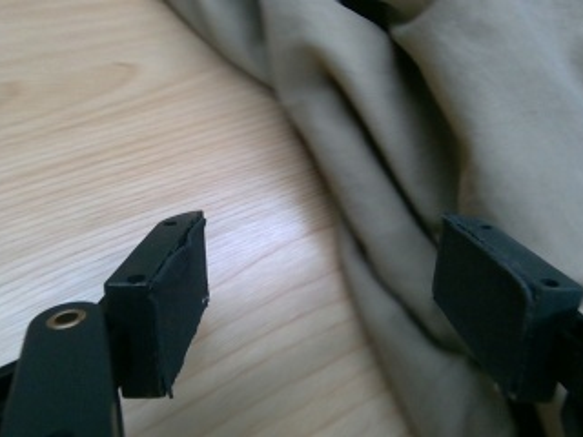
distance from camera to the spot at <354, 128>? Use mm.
about 135 mm
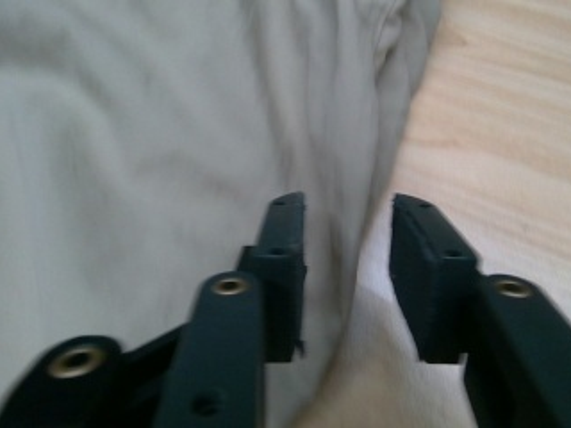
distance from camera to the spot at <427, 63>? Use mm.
about 177 mm
